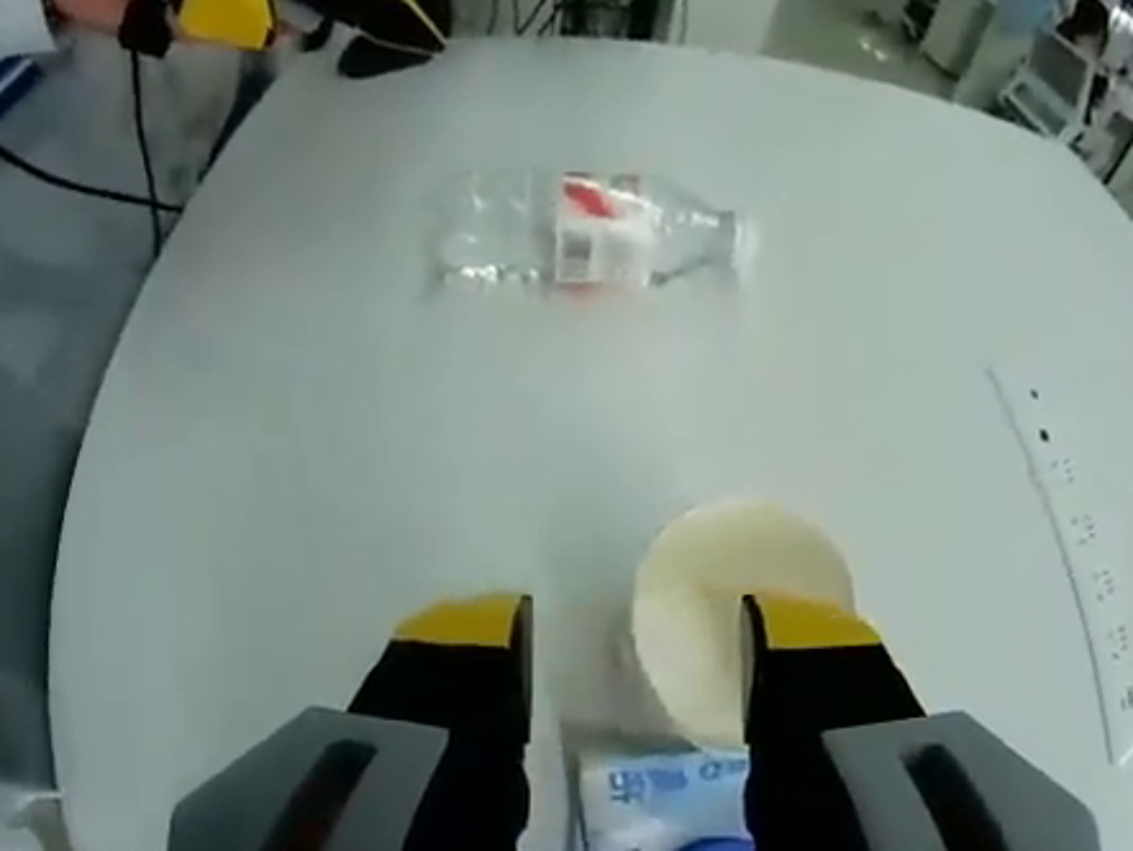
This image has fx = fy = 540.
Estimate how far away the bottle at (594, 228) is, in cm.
28.2
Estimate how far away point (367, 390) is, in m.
0.245
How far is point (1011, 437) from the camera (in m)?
0.279
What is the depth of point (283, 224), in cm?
30.5
